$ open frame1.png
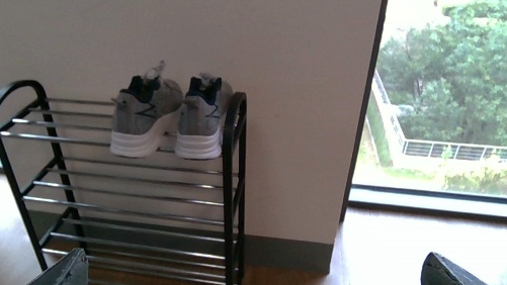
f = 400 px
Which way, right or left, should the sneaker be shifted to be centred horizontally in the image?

right

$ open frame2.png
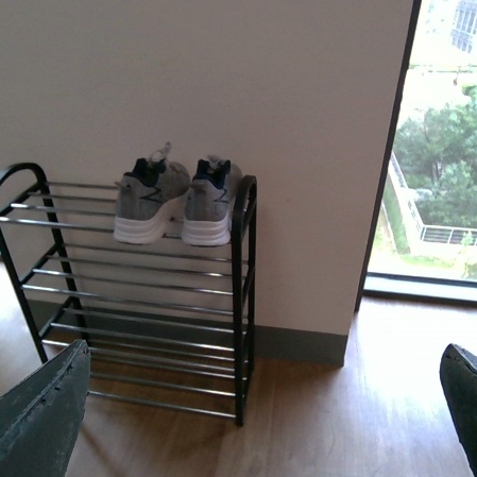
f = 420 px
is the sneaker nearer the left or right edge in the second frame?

left

